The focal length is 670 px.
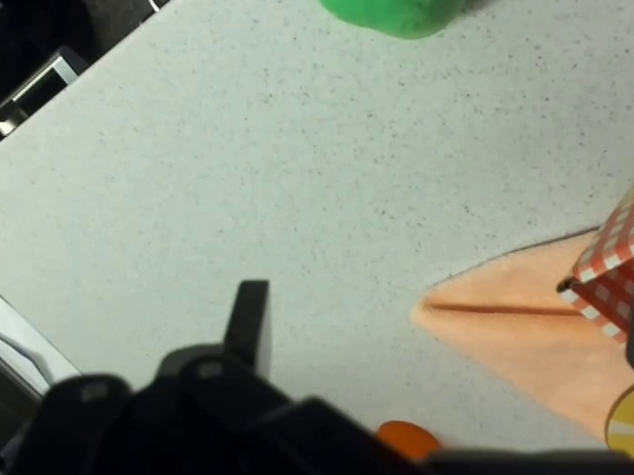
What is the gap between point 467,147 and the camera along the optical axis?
1.133ft

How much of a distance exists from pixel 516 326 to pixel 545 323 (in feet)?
0.055

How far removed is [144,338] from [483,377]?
30.7cm

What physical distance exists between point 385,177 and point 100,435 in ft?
0.970

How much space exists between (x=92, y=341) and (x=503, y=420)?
0.388 m

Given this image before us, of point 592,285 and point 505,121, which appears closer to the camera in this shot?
point 592,285

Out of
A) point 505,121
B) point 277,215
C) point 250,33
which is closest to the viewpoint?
point 505,121

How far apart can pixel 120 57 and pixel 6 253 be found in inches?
11.36

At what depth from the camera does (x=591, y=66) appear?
29.3 centimetres

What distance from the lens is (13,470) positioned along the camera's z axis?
0.093 m

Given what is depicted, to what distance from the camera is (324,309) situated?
1.566 ft

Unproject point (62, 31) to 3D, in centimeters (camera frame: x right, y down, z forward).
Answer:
(-58.9, -47.7, 152.5)

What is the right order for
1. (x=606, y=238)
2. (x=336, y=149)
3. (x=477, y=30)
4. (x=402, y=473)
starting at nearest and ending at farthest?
(x=402, y=473)
(x=606, y=238)
(x=477, y=30)
(x=336, y=149)

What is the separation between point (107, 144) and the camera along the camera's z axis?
0.453 meters

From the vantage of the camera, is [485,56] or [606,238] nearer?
[606,238]

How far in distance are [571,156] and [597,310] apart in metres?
0.106

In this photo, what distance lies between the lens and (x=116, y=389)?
110 millimetres

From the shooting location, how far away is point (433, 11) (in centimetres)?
26.1

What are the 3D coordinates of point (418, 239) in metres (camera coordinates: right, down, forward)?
(0.061, 0.001, 0.400)

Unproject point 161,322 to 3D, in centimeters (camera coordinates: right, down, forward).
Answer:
(-13.3, 7.3, 57.4)

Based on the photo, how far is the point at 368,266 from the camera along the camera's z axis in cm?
43.2

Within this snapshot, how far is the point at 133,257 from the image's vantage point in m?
0.528
